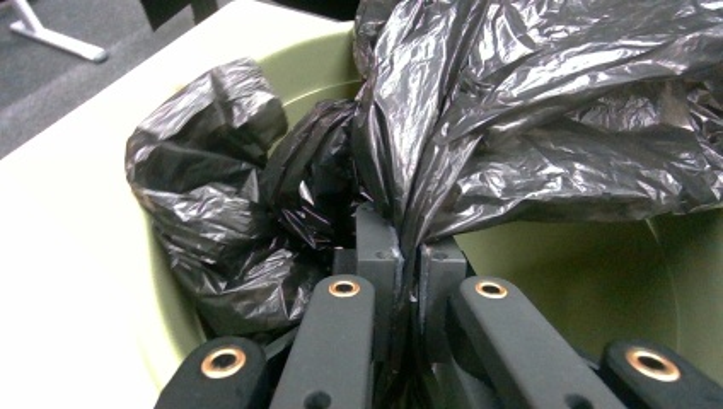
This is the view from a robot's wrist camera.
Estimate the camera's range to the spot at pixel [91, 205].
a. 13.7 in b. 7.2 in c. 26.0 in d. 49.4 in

a.

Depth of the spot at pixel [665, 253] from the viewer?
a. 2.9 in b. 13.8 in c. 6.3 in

c.

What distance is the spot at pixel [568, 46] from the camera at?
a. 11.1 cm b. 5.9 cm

a.

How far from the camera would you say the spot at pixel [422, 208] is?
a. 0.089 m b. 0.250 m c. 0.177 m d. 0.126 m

a.

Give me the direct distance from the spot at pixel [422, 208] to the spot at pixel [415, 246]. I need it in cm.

0.9 cm

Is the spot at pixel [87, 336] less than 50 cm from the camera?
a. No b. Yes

b.

